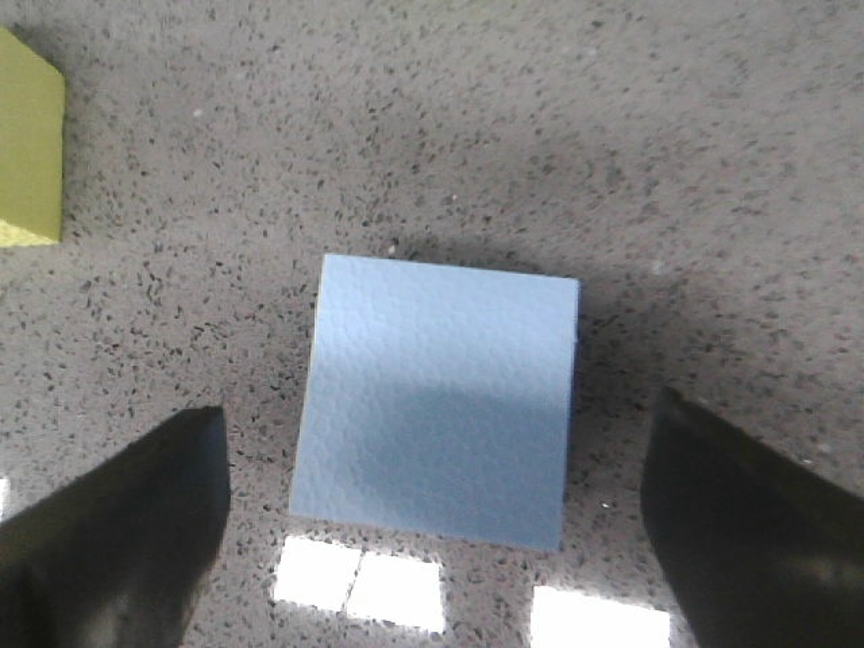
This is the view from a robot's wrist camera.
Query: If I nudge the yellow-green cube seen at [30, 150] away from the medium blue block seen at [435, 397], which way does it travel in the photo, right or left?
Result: left
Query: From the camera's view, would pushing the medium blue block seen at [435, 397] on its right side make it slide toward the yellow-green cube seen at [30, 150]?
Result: yes
